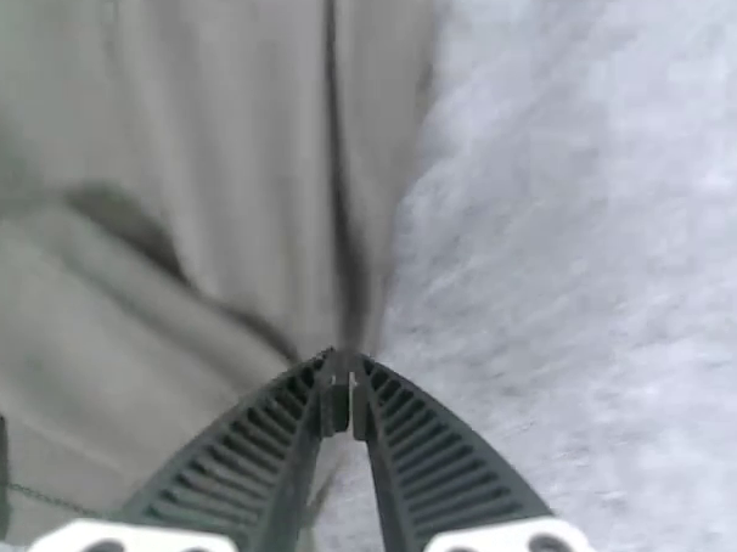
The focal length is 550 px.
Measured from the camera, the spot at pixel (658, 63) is eighteen centimetres away.
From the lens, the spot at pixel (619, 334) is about eighteen centimetres away.
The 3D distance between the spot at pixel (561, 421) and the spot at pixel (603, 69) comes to twelve centimetres.
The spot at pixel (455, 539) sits seven centimetres from the camera.
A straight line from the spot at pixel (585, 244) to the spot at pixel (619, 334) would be three centimetres long.
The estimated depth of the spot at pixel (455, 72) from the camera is seventeen centimetres.
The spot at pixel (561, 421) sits nineteen centimetres from the camera.
